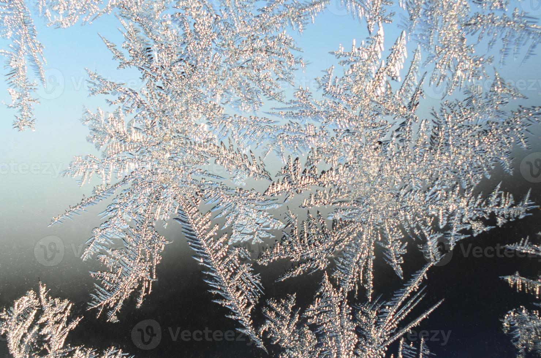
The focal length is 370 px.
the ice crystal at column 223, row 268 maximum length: 30 mm
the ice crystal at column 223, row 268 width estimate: 9 mm
